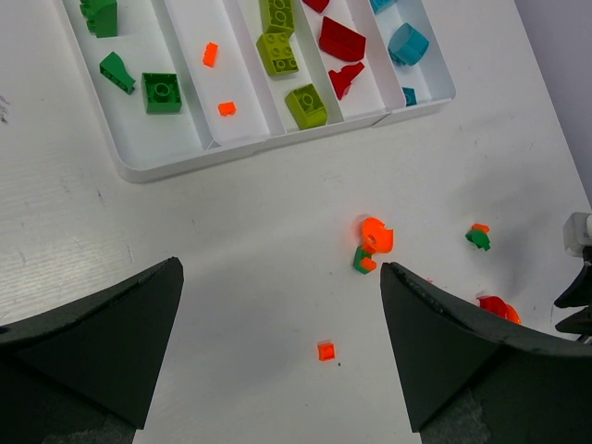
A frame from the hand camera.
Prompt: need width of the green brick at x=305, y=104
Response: Maybe 3.8 cm.

